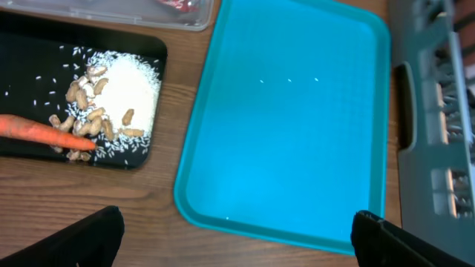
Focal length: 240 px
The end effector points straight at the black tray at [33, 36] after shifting 294 millimetres left and 47 millimetres up.
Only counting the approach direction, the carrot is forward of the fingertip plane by 191 millimetres.
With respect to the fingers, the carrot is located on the left.
